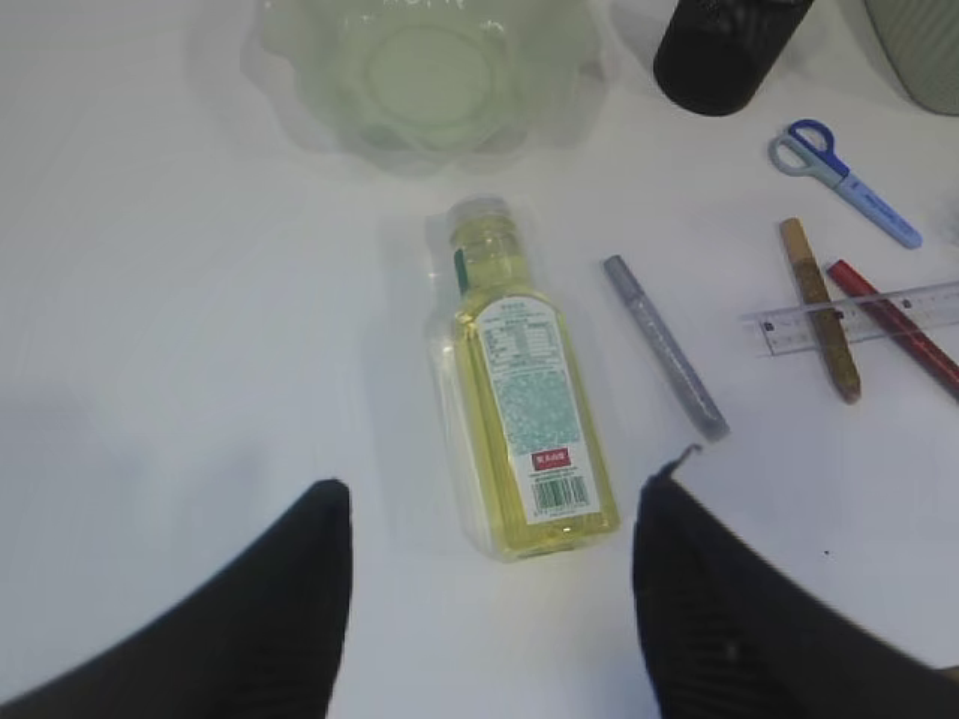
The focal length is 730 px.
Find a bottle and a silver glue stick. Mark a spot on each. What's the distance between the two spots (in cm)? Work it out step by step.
Bottle: at (517, 399), depth ≈ 36.9 cm
Silver glue stick: at (663, 343), depth ≈ 45.0 cm
Offset across the image ≈ 9.6 cm
Depth offset = 45.0 - 36.9 = 8.1 cm
Total distance = √(offset across the image² + depth offset²) = √(9.6² + 8.1²) = 12.6 cm
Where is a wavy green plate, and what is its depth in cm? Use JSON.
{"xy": [426, 74], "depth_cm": 52.7}
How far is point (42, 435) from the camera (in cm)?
39.2
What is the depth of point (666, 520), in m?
0.10
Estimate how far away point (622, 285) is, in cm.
46.5
